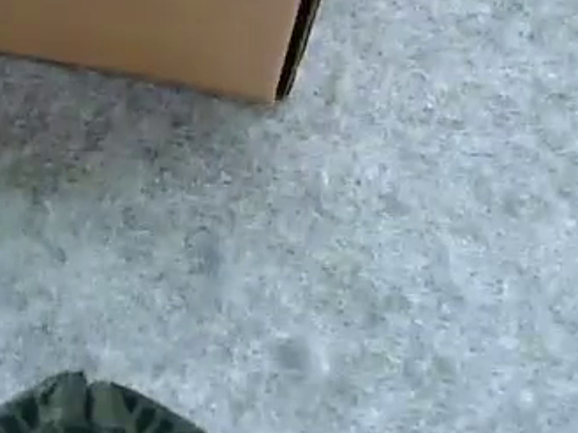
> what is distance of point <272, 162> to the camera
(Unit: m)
0.188 meters
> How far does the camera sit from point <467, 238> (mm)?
185 millimeters
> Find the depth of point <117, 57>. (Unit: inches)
7.1 inches
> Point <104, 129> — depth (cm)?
18.7 centimeters
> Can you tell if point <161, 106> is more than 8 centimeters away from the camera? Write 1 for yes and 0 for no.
1
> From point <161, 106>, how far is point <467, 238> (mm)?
78 millimeters
